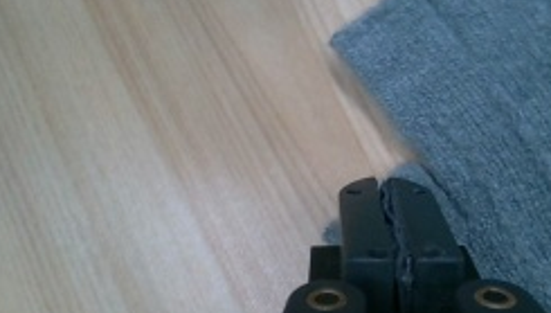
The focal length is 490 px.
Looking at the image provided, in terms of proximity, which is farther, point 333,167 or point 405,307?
point 333,167

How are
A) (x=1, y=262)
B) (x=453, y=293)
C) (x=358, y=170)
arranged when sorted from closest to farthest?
(x=453, y=293) < (x=358, y=170) < (x=1, y=262)

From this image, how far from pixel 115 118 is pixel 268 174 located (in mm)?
48

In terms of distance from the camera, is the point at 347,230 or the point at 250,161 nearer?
the point at 347,230

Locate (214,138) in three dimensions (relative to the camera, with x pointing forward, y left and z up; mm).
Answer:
(130, 15, 4)

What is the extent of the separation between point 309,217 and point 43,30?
99 mm

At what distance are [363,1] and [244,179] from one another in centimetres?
5.5

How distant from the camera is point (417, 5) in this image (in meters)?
0.113

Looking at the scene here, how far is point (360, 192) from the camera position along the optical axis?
94mm

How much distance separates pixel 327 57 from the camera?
0.125 m

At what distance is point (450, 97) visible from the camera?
0.106m

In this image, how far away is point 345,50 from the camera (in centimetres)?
11.6

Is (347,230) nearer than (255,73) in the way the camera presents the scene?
Yes

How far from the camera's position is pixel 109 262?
131mm

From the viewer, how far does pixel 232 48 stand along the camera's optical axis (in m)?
0.134

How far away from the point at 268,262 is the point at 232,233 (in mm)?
12

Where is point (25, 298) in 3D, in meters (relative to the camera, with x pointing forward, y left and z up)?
(0.137, 0.066, -0.038)

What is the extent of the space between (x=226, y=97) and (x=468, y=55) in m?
0.062

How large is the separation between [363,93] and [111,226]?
2.92 inches

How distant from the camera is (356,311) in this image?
0.214 feet

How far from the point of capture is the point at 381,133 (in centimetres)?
11.6

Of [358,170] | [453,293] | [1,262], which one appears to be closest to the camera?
[453,293]

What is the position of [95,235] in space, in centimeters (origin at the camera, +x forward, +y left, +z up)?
(13.5, 4.7, -2.1)
